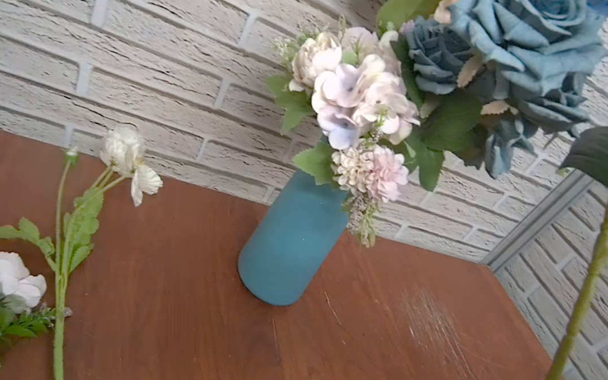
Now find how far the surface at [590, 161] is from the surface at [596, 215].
Roughly 608 millimetres.
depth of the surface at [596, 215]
Roughly 783 millimetres.
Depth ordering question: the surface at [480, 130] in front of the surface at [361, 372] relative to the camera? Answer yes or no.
Yes.
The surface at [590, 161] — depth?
Roughly 300 millimetres.
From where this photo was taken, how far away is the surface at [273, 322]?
Roughly 480 millimetres.
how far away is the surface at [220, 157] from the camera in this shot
Roughly 613 millimetres.
